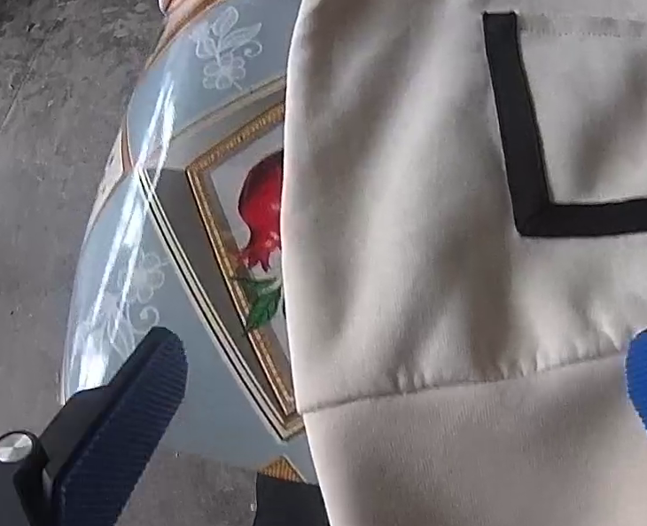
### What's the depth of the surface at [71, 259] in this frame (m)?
Approximately 0.772 metres.

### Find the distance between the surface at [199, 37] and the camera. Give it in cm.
I'd estimate 25.5 centimetres.

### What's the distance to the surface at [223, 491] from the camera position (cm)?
Maybe 64.5 centimetres.

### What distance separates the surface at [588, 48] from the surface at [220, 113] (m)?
Just about 0.172 metres.

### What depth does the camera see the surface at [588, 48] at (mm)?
That's 215 millimetres.

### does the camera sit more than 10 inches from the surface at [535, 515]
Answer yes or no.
no

